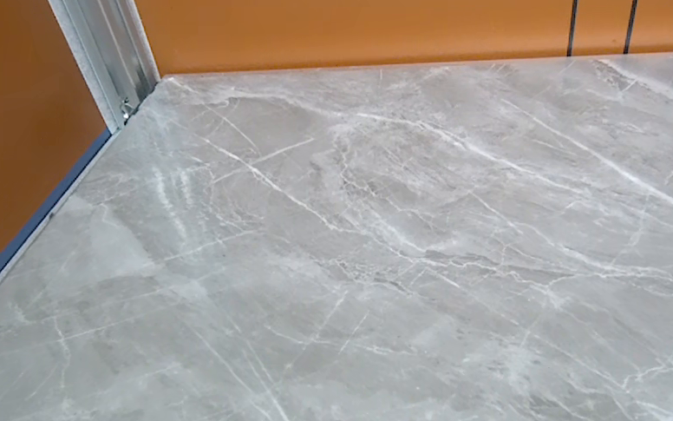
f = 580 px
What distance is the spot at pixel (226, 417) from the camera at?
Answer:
215 millimeters.
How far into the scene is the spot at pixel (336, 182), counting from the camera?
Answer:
322 millimeters.
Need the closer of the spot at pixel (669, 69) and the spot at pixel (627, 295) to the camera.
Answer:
The spot at pixel (627, 295).
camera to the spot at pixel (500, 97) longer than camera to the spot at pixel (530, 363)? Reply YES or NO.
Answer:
YES.
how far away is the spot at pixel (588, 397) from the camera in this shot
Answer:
193 millimeters.
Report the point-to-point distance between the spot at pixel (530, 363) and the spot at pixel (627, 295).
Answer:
53 millimeters.
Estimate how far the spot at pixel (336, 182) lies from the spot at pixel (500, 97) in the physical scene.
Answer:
117 millimeters.
